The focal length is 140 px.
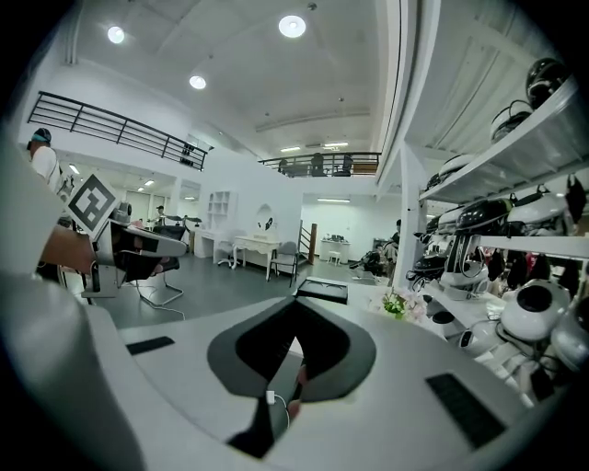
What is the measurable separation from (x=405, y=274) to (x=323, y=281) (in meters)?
1.08

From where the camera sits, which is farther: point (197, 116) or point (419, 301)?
point (197, 116)

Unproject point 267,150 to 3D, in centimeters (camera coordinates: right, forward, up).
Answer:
(-186.8, 795.0, 500.9)

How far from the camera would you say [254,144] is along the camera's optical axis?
7.12 meters

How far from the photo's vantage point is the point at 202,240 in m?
3.39

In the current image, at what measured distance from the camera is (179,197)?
3.86m

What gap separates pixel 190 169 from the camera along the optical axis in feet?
13.33

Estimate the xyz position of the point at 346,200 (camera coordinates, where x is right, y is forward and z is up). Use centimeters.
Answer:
(183.1, 496.5, 112.5)

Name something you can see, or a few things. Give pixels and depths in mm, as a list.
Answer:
- box [321, 290]: 662 mm

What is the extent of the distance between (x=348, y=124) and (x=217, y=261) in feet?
24.21

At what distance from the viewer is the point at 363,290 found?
81.4 cm

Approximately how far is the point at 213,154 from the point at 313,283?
5.42 metres

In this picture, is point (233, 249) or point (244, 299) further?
point (233, 249)

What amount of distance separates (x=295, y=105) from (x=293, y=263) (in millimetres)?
6084

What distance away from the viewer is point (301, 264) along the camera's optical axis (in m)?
4.15

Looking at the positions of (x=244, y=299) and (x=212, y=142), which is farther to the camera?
(x=212, y=142)

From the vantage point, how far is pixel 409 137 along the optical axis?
1.25 meters

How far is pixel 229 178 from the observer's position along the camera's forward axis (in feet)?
12.21
